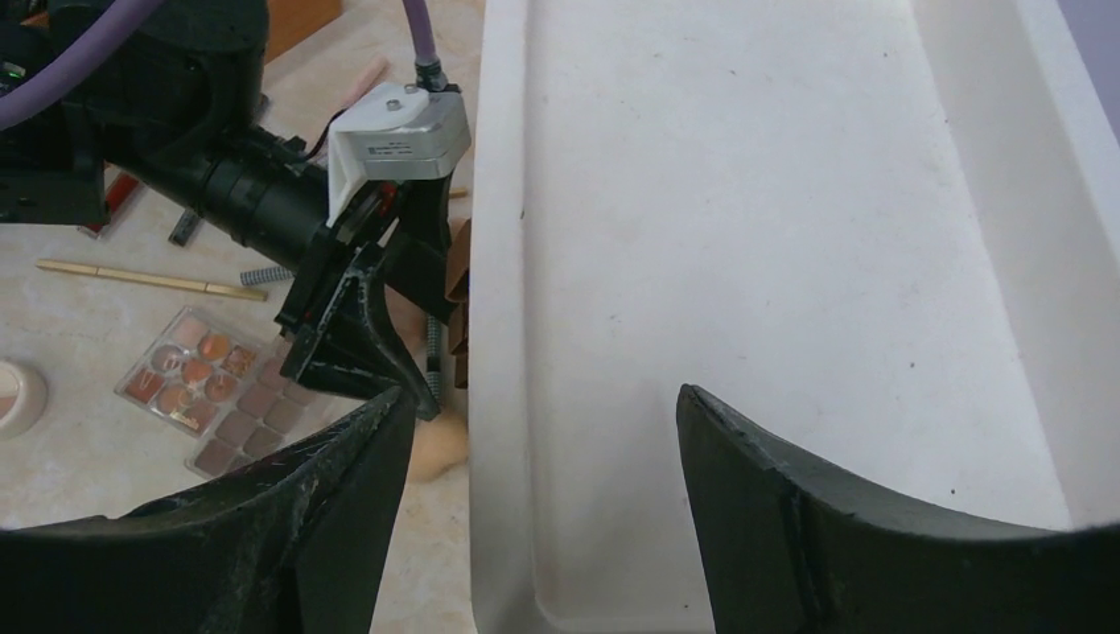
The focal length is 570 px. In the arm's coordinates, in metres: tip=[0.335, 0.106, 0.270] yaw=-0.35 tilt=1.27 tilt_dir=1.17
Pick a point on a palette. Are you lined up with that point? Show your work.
Palette: at (188, 379)
Where the gripper would land if lowered vertically: (537, 415)
Error right in the image ≈ -0.208 m
Error up in the image ≈ 0.073 m
Image right, in the arm's axes = (cos(yaw), sin(yaw)) = (cos(-0.35), sin(-0.35)) = (0.939, -0.343)
Image up, in the arm's axes = (-sin(yaw), cos(yaw)) = (0.343, 0.939)
Move = error right · image right + error up · image up = -0.208 · (0.939, -0.343) + 0.073 · (0.343, 0.939) = (-0.170, 0.140) m
New position = tip + move = (0.335, 0.106) + (-0.170, 0.140) = (0.165, 0.246) m
Length of the move = √((-0.170)² + 0.140²) = 0.220 m
Lined up (within 0.02 m)? 0.220 ≥ 0.02, so no
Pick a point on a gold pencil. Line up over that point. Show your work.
Gold pencil: at (64, 267)
Where the gripper would land if lowered vertically: (537, 415)
Error right in the image ≈ -0.305 m
Error up in the image ≈ 0.148 m
Image right, in the arm's axes = (cos(yaw), sin(yaw)) = (cos(-0.35), sin(-0.35)) = (0.939, -0.343)
Image up, in the arm's axes = (-sin(yaw), cos(yaw)) = (0.343, 0.939)
Move = error right · image right + error up · image up = -0.305 · (0.939, -0.343) + 0.148 · (0.343, 0.939) = (-0.236, 0.244) m
New position = tip + move = (0.335, 0.106) + (-0.236, 0.244) = (0.099, 0.350) m
Length of the move = √((-0.236)² + 0.244²) = 0.339 m
Lined up before moving (within 0.02 m)? 0.339 ≥ 0.02, so no
